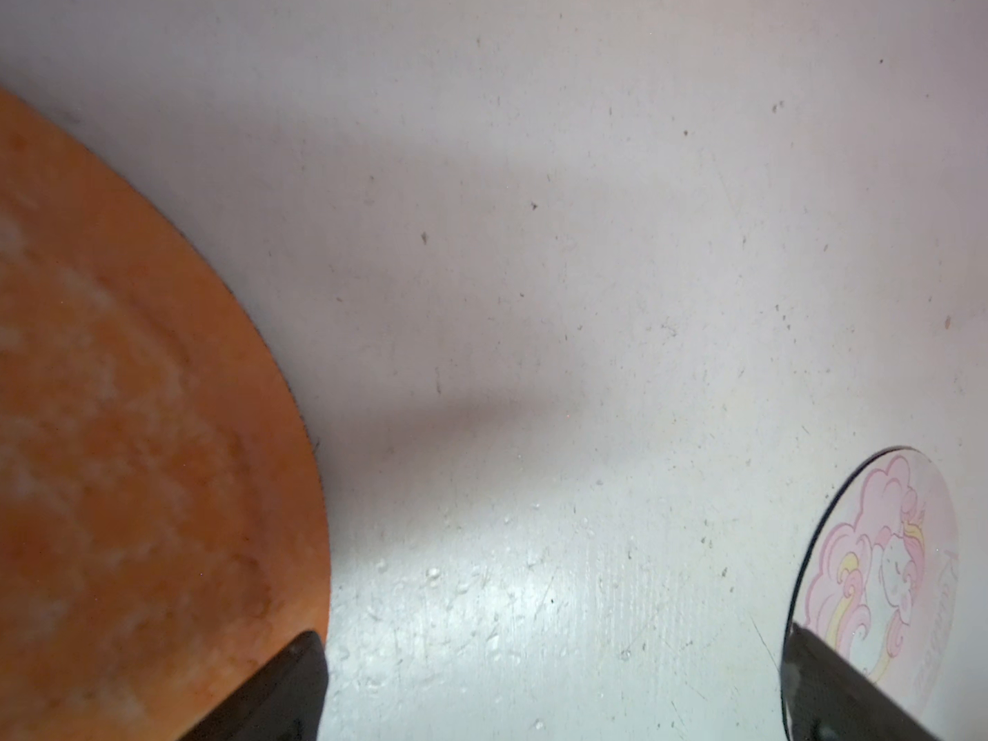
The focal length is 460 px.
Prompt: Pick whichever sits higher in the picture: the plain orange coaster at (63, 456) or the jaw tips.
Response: the plain orange coaster at (63, 456)

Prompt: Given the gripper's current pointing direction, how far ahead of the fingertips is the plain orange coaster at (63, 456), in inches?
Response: 0.5 in

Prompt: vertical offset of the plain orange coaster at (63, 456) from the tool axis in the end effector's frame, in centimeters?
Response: 3.8 cm up

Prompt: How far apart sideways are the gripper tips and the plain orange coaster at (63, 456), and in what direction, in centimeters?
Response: 9.4 cm left

